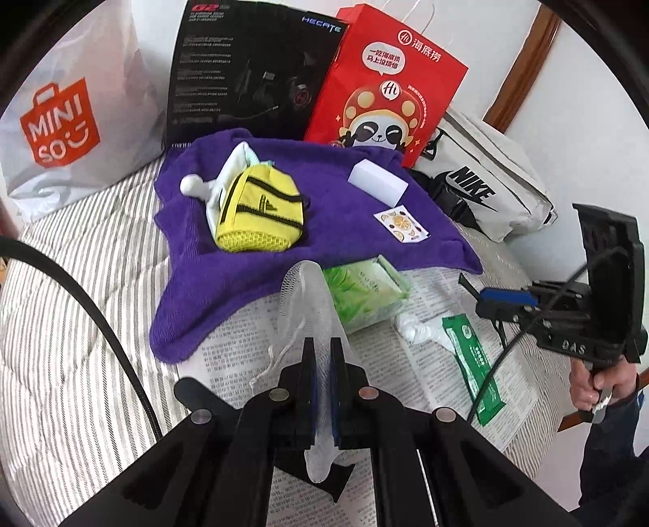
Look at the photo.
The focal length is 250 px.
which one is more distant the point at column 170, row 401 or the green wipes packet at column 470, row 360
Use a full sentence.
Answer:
Of the point at column 170, row 401 and the green wipes packet at column 470, row 360, the more distant from the viewpoint is the green wipes packet at column 470, row 360.
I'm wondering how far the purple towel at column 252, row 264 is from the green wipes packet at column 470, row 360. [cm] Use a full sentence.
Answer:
As the crow flies, the green wipes packet at column 470, row 360 to the purple towel at column 252, row 264 is 23.7 cm.
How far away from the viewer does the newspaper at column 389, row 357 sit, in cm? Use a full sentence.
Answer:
From where the picture was taken, the newspaper at column 389, row 357 is about 20.1 cm away.
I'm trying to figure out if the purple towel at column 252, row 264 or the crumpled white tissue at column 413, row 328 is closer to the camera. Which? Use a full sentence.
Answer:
Looking at the purple towel at column 252, row 264 and the crumpled white tissue at column 413, row 328, what sits nearer the lens is the purple towel.
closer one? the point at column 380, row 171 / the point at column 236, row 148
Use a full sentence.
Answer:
The nearer to the camera, of the point at column 380, row 171 and the point at column 236, row 148, is the point at column 236, row 148.
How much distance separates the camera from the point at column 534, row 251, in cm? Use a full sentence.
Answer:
The point at column 534, row 251 appears at a camera distance of 48.7 cm.
